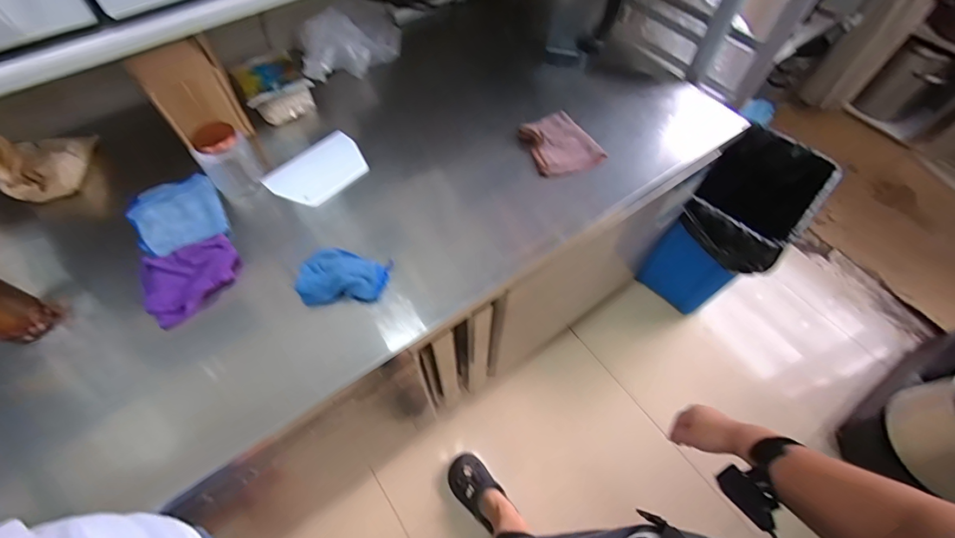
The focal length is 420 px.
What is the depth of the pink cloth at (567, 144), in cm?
86.5
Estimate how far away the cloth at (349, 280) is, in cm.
68.0
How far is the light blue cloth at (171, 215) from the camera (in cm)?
74.0
